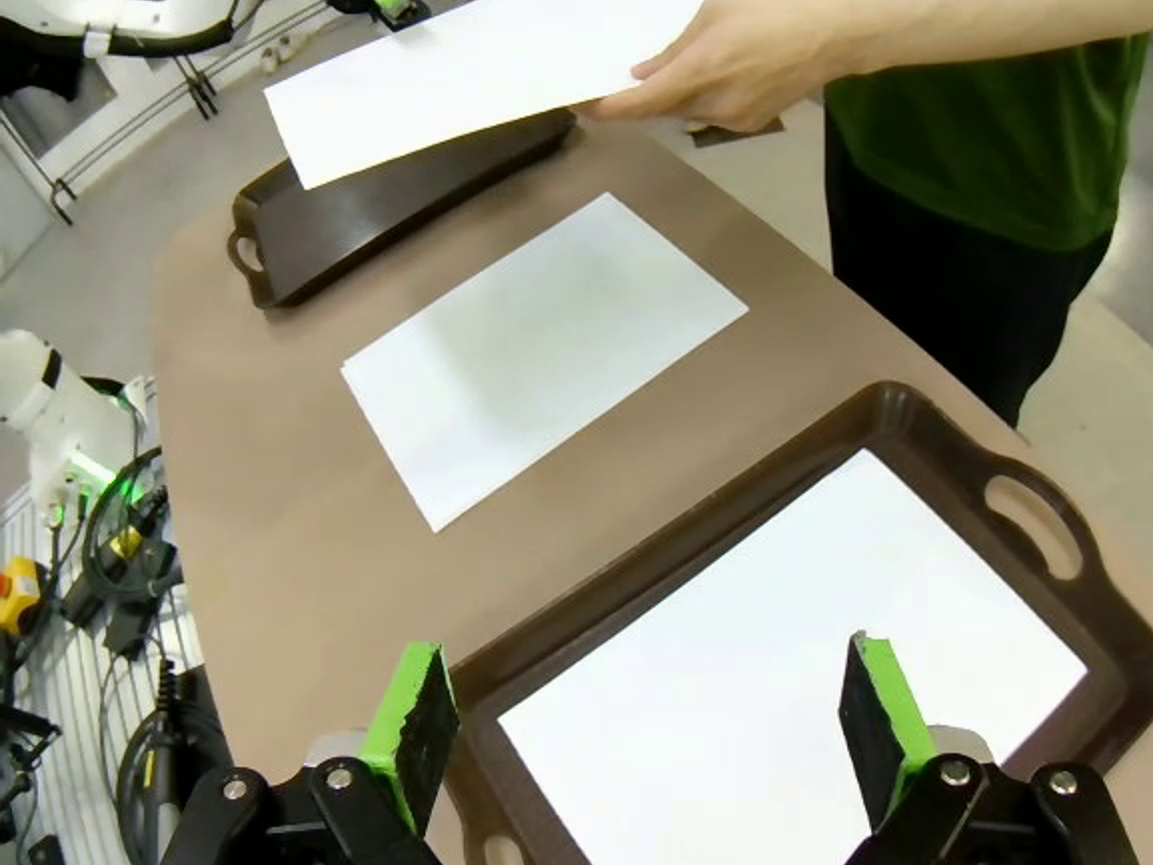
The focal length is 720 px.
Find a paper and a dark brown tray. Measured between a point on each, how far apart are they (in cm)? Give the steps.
Paper: pixel (548, 336), depth ≈ 58.5 cm
Dark brown tray: pixel (890, 420), depth ≈ 46.8 cm
Difference in the image plane ≈ 25.5 cm
Depth difference = 58.5 - 46.8 = 11.7 cm
Straight-line distance = √(difference in the image plane² + depth difference²) = √(25.5² + 11.7²) = 28.1 cm
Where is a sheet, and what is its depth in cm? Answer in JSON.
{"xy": [686, 754], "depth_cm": 38.8}
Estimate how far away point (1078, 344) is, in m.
1.49
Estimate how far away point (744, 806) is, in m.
0.36
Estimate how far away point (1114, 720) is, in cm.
33.9
